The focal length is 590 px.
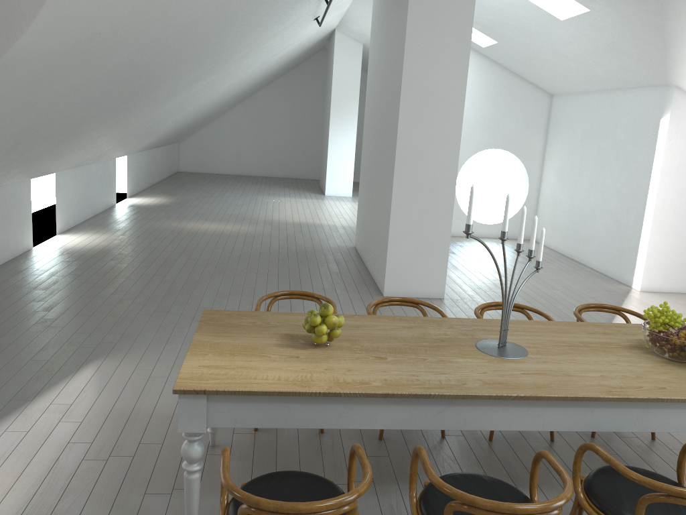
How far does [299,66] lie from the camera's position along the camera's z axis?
18641 mm

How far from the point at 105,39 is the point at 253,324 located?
2.32 m

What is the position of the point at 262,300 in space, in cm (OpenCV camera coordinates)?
(-53, 40, 392)

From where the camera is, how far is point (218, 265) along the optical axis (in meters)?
7.57

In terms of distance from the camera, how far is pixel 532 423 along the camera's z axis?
8.60 feet

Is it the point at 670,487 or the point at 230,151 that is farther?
the point at 230,151

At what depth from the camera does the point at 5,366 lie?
14.1 ft

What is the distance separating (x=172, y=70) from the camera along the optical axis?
661 cm

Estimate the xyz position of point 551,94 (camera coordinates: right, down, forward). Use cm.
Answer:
(369, -256, 1051)

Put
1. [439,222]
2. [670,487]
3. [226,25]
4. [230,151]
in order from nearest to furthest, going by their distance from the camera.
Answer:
[670,487] → [226,25] → [439,222] → [230,151]

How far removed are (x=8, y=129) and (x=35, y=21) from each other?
198cm

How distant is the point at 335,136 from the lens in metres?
15.1

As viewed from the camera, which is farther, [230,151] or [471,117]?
[230,151]

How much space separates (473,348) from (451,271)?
5.13 meters

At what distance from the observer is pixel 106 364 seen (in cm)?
443

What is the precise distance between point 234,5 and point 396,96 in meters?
1.98

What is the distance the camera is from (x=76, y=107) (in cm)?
545

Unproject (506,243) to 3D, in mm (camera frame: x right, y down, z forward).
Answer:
(2885, 60, 10502)

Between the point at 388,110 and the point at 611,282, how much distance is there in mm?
3941

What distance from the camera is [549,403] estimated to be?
8.56 ft

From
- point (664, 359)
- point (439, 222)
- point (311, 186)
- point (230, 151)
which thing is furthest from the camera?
point (230, 151)

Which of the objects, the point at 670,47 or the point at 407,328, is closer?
the point at 407,328

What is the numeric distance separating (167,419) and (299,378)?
5.10 ft
